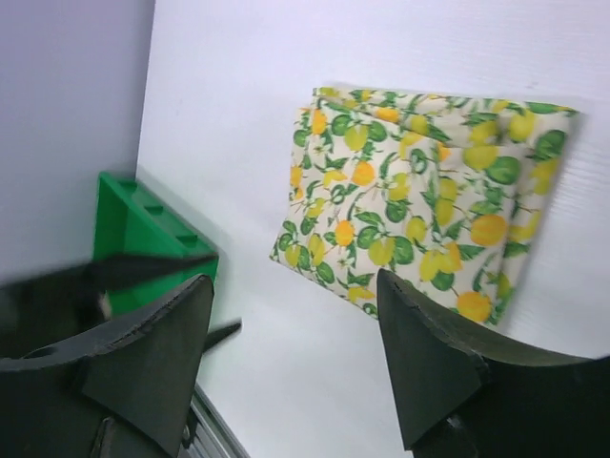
How do point (517, 24) and point (373, 68) compare, which is closer to the camera? point (517, 24)
How do point (409, 160) and point (15, 133) compare, which is closer to the camera? point (409, 160)
How do point (156, 222) and point (152, 88) compare, which is closer to the camera? point (156, 222)
